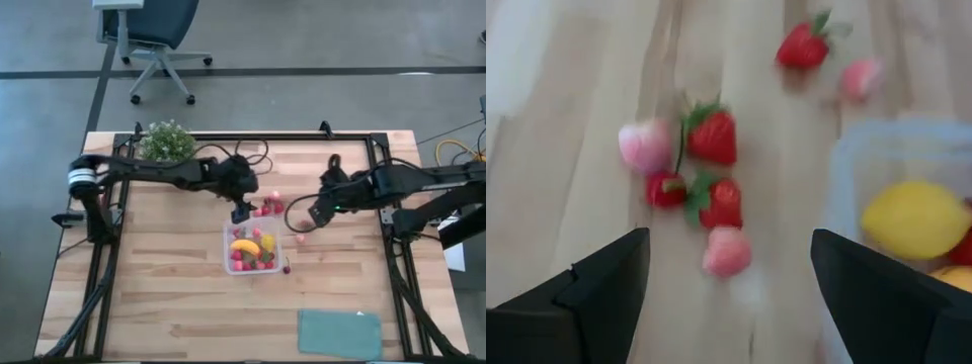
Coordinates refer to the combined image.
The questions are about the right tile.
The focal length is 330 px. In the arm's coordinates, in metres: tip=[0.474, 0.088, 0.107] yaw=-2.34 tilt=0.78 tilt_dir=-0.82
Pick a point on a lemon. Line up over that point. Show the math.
Lemon: at (917, 219)
Going straight down, the gripper lands at: (715, 278)
Error right in the image: about 0.106 m
Error up in the image: about 0.026 m
Image right, in the arm's axes = (cos(yaw), sin(yaw)) = (cos(-2.34), sin(-2.34)) = (-0.696, -0.718)
Image up, in the arm's axes = (-sin(yaw), cos(yaw)) = (0.718, -0.696)
Move = error right * image right + error up * image up = 0.106 * (-0.696, -0.718) + 0.026 * (0.718, -0.696) = (-0.055, -0.094) m
Goal = tip + move = (0.474, 0.088) + (-0.055, -0.094) = (0.419, -0.006) m
Length of the move = sqrt((-0.055)^2 + (-0.094)^2) = 0.109 m
Already lined up (within 0.02 m)? 0.109 >= 0.02, so no
